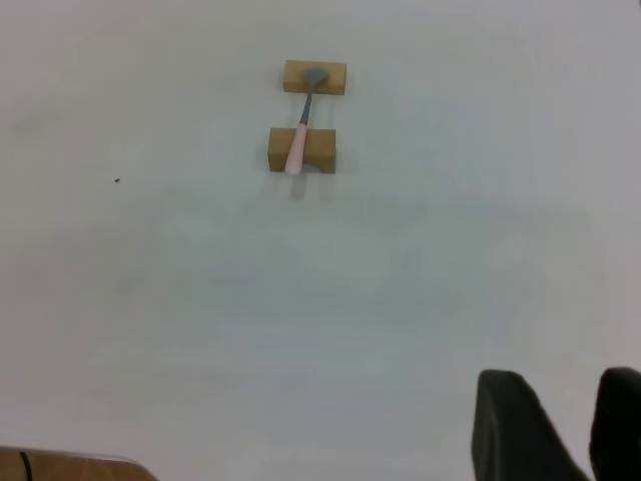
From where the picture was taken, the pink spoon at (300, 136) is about 21.5 in away.
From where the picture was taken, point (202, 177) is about 22.0 in away.
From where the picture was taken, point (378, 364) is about 19.0 in away.
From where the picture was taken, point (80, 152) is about 22.4 in away.
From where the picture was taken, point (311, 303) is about 19.9 in away.
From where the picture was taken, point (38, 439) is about 17.8 in away.
